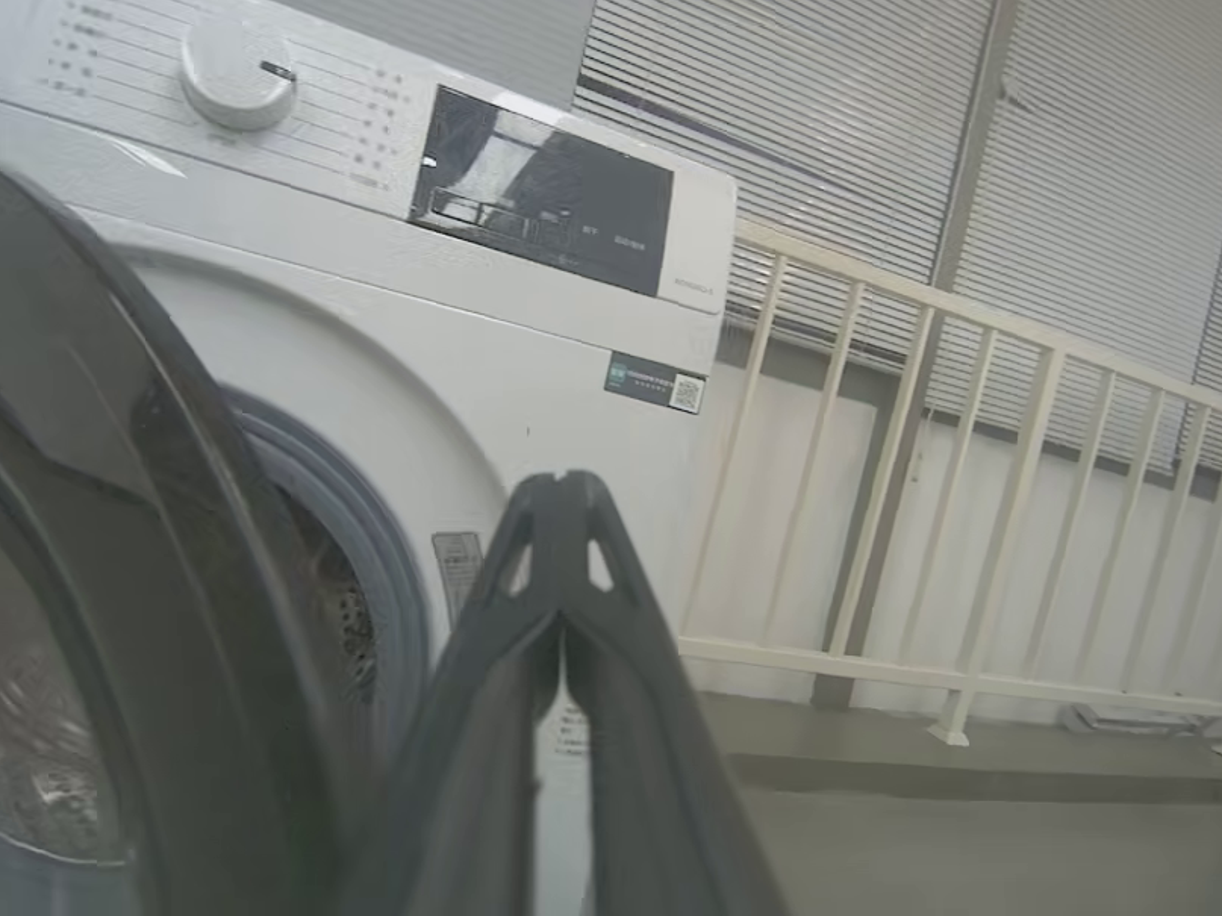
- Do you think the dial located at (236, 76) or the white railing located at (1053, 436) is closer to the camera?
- the dial
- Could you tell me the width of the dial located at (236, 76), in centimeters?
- 5.2 cm
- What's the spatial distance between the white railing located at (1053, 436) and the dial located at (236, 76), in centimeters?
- 163.4 cm
